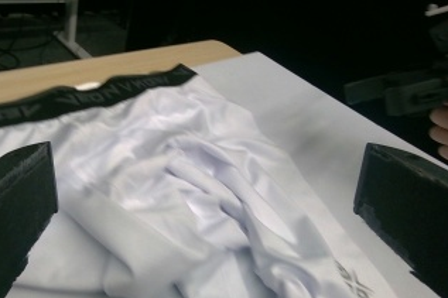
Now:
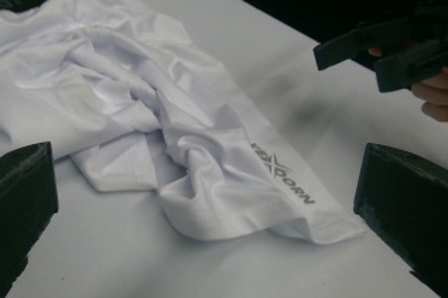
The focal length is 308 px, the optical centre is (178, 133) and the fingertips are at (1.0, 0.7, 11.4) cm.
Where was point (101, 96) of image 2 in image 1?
[193, 209]
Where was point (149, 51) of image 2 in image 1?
[230, 155]
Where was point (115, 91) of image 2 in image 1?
[206, 203]
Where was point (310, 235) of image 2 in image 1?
out of view
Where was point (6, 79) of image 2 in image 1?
[120, 203]
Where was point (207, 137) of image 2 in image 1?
[300, 268]
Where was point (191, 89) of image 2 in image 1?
[268, 194]
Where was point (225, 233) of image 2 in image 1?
out of view
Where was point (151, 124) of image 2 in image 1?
[242, 243]
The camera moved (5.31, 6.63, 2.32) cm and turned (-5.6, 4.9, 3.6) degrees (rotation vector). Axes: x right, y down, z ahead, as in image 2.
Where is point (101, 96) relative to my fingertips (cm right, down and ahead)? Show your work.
In image 1: (193, 209)
Lens distortion: small
Corrected for the turn = (193, 209) rotated by (5.6, -4.9, -3.6) degrees = (170, 177)
Shift in y = 177 - 96 = 81 px
Pixels from centre = 177 - 133 = 44 px
Depth = (focal length * move down - pixels from centre * move ahead) / shift = (308 * 6.63 - 44 * 2.32) / 81 = (2042.04 - 102.08) / 81 = 1939.96 / 81 = 24.0 cm
Right of the camera = (x - centre x) * depth / focal length = (101 - 178) * 24.0 / 308 = -6.0 cm
Down from the camera = (y - centre y) * depth / focal length = (96 - 133) * 24.0 / 308 = -2.9 cm
From the fingertips = (right, down, depth) - fingertips = (-6.0, -2.9, 24.0) - (1.0, 0.7, 11.4) = (-7.0, -3.6, 12.6) cm
Between the fingers? no
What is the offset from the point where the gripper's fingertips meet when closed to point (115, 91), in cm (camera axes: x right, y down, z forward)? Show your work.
In image 1: (206, 203)
Lens distortion: small
Corrected for the turn = (206, 203) rotated by (5.6, -4.9, -3.6) degrees = (183, 171)
Shift in y = 171 - 91 = 80 px
Pixels from centre = 171 - 133 = 38 px
Depth = (focal length * move down - pixels from centre * move ahead) / shift = (308 * 6.63 - 38 * 2.32) / 80 = (2042.04 - 88.16) / 80 = 1953.88 / 80 = 24.4 cm
Right of the camera = (x - centre x) * depth / focal length = (115 - 178) * 24.4 / 308 = -5.0 cm
Down from the camera = (y - centre y) * depth / focal length = (91 - 133) * 24.4 / 308 = -3.3 cm
From the fingertips = (right, down, depth) - fingertips = (-5.0, -3.3, 24.4) - (1.0, 0.7, 11.4) = (-6.0, -4.0, 13.0) cm
Between the fingers? no
